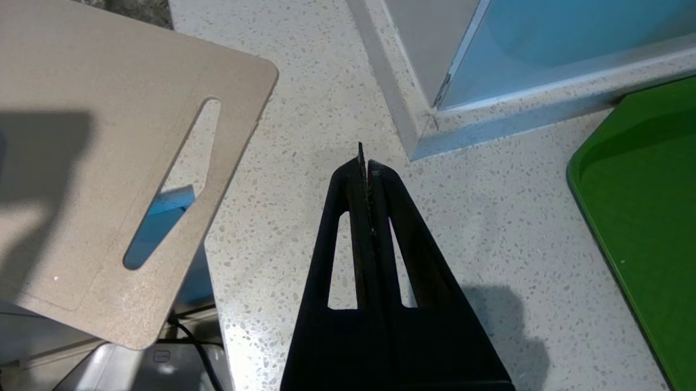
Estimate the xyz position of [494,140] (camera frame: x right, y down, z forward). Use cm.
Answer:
(13.1, -5.0, 39.4)

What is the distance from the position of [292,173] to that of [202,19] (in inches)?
7.54

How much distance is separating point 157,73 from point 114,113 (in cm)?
5.1

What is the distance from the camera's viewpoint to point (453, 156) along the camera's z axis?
382 mm

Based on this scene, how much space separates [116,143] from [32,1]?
6.45 inches

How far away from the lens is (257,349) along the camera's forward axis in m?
0.301

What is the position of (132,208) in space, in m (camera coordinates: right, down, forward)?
(-0.165, 0.009, 0.322)

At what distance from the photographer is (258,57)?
38.1 cm

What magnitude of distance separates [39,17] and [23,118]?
0.097 m

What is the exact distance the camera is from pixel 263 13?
41.1cm

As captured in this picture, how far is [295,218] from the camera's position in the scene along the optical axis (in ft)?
1.097

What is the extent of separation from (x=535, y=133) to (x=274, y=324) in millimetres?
282

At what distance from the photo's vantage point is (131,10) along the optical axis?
2.034 feet

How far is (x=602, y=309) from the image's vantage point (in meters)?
0.337

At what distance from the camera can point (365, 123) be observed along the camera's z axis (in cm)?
36.9

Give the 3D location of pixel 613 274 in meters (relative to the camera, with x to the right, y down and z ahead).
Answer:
(0.209, 0.062, 0.350)

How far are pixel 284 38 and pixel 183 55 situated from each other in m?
0.093

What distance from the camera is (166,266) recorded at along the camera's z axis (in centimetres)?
31.1
